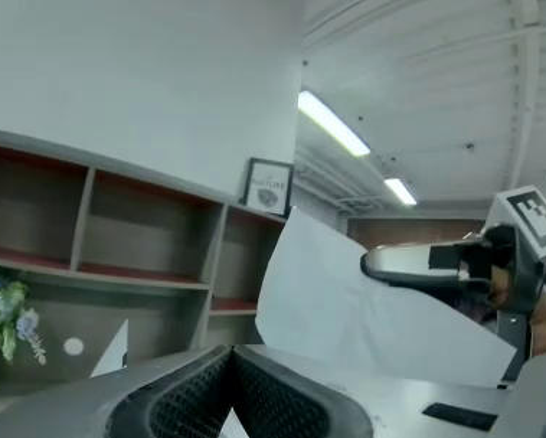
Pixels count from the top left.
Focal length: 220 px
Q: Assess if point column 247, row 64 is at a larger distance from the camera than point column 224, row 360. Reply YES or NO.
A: YES
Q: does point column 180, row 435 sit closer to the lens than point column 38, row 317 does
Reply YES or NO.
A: YES
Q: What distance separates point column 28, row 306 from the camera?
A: Approximately 279 millimeters
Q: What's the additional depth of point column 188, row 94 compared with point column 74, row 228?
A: Approximately 217 millimeters
